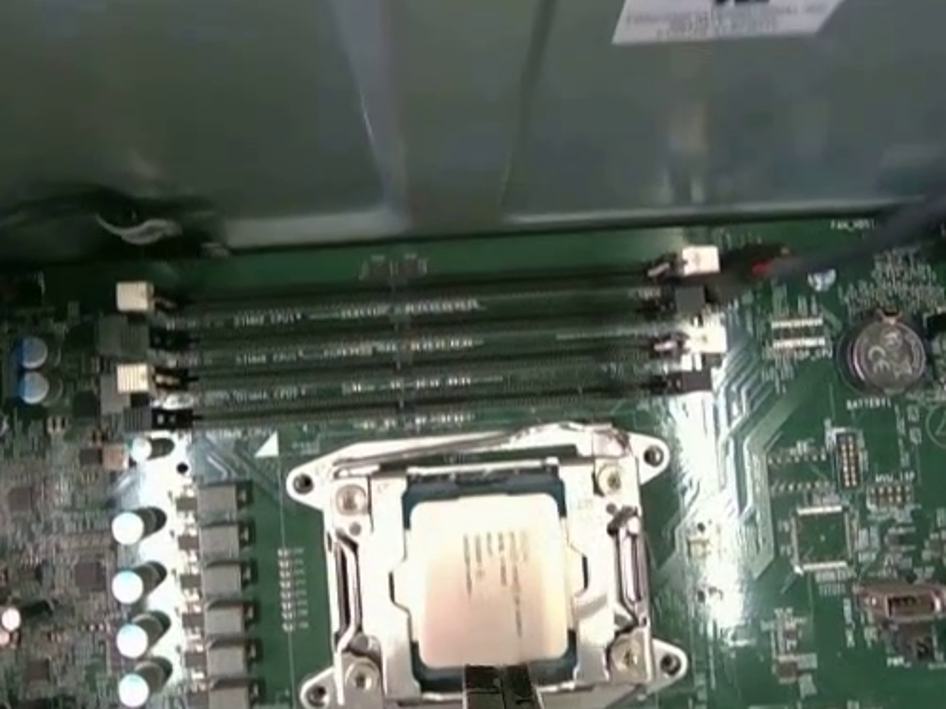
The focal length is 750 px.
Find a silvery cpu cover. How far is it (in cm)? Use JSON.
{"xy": [361, 567], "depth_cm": 19.3}
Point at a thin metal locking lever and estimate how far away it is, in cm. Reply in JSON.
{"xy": [495, 438], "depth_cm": 20.0}
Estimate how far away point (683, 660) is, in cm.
20.0
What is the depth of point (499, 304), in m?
0.203
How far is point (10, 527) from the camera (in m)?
0.196
